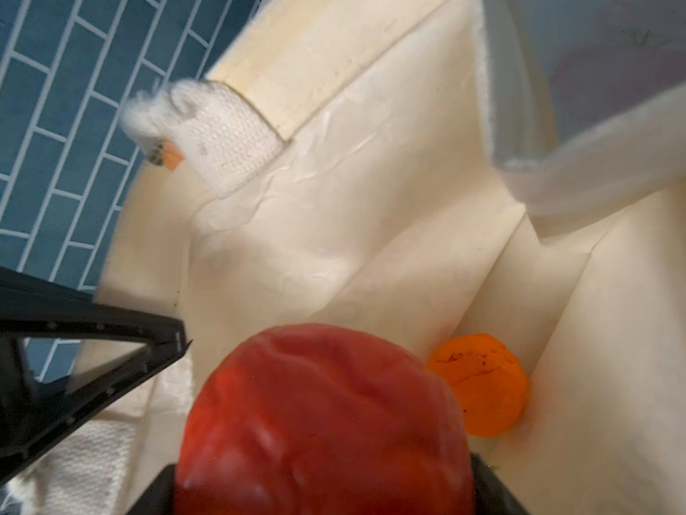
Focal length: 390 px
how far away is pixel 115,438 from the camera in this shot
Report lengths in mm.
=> Around 149 mm.
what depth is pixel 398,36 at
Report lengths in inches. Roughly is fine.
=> 4 in.
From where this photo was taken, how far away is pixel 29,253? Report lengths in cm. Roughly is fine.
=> It's roughly 49 cm from the lens.
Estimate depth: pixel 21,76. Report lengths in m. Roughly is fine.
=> Somewhere near 0.41 m.
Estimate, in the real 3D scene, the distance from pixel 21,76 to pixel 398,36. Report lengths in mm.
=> Approximately 494 mm.
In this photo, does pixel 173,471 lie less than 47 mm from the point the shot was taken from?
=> Nope
